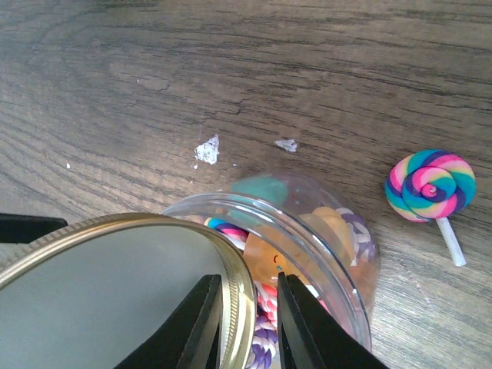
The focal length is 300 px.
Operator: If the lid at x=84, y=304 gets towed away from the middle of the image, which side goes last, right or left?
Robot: right
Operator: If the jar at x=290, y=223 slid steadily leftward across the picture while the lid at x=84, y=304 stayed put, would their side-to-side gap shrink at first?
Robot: yes
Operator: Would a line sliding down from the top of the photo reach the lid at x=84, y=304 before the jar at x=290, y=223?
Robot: no
